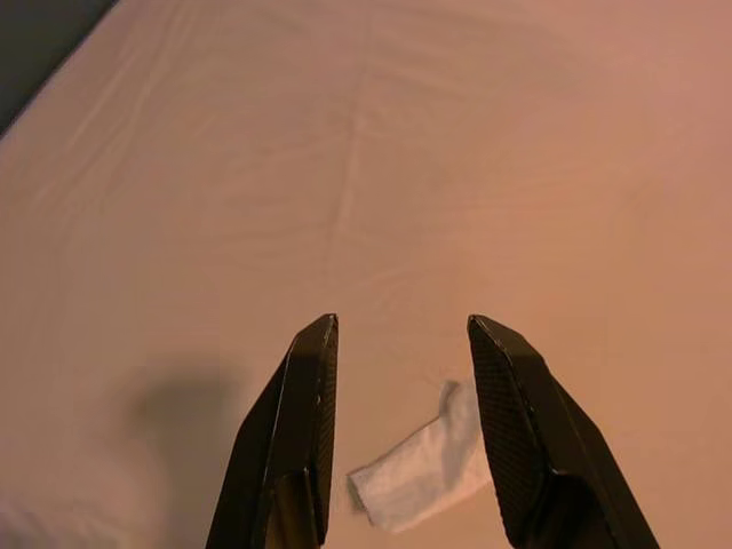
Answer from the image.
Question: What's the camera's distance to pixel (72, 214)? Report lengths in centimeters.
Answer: 43 cm

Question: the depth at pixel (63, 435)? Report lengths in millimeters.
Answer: 316 mm

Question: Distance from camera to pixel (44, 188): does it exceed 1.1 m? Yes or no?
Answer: No

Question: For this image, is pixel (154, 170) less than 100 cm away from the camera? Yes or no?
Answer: Yes

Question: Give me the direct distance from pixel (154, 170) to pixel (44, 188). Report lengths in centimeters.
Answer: 11 cm

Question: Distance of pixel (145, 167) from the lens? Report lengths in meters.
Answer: 0.45 m

